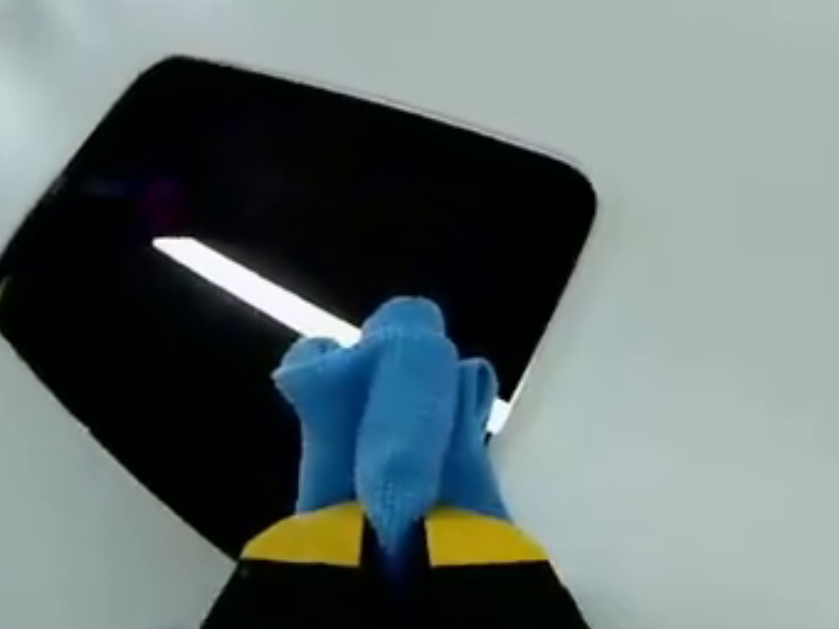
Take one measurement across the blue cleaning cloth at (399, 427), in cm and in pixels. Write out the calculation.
Real size ≈ 4.5 cm
Opposite edges: (301, 445), (488, 412)
Apparent size = √((488 - 301)² + (445 - 412)²) = 190 px
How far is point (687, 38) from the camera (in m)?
0.181
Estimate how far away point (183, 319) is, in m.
0.168
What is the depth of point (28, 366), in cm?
17.6
